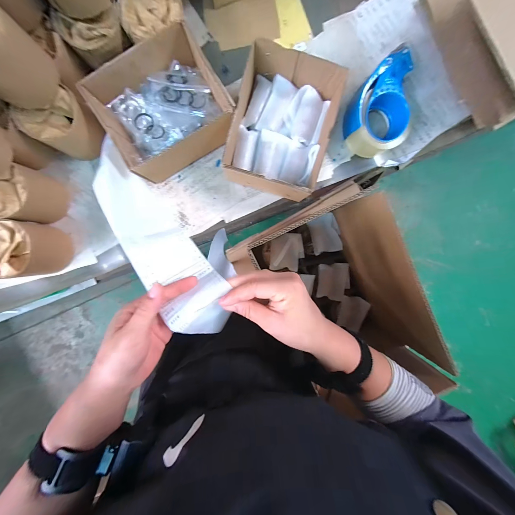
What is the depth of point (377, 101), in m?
0.371
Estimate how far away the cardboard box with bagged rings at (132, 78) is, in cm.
37.0
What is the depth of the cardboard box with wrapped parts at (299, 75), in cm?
38.5
